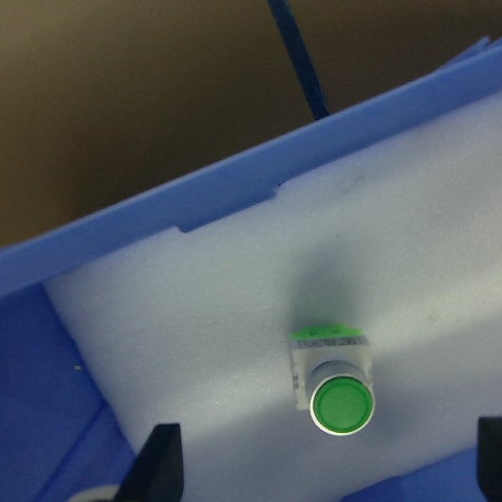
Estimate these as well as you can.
[request] narrower than 6 centimeters, the button at pixel (340,389)? (Y/N)
[reply] Y
[request] Which one is closer to the lens, the button at pixel (340,389) or the blue bin at pixel (213,187), in this image?
[reply] The blue bin
